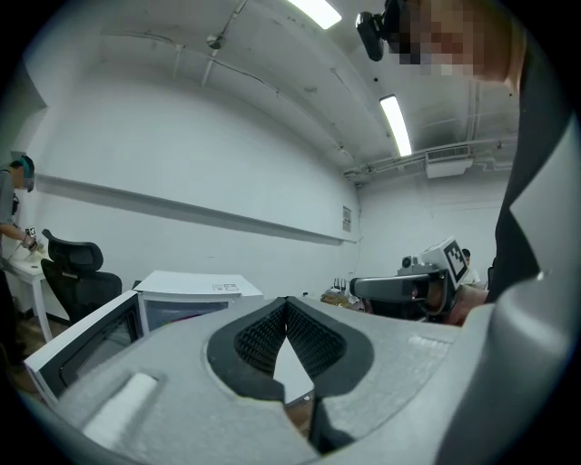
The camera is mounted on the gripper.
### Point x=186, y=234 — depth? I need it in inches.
48.0

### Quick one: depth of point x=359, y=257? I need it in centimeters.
340.2

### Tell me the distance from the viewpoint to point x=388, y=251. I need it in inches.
112.0

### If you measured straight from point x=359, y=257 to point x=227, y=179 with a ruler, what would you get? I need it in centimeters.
348.7

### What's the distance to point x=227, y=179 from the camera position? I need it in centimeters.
139.5

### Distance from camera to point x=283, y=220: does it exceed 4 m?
nope

